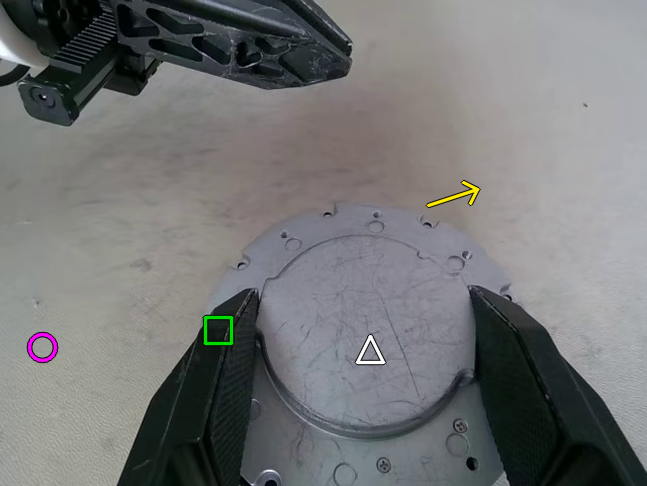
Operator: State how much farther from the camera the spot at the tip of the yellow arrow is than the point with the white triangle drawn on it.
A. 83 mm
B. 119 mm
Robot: A
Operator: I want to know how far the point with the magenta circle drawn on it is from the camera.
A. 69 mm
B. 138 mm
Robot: B
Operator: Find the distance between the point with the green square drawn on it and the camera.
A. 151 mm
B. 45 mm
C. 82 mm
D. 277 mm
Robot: C
